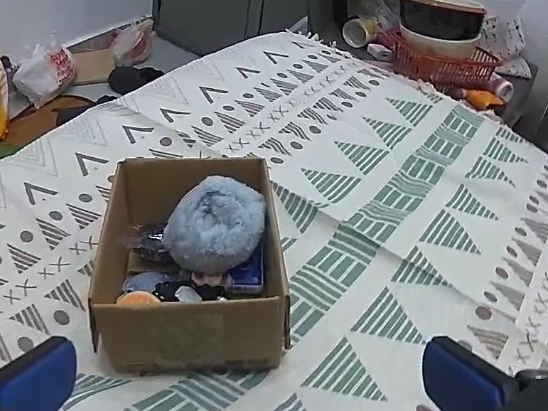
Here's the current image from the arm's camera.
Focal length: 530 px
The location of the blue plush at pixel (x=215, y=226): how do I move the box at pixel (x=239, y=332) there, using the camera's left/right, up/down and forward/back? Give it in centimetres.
2.2 centimetres to the left, 8.3 centimetres up, 5.4 centimetres forward

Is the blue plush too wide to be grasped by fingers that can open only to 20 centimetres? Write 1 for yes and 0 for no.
0

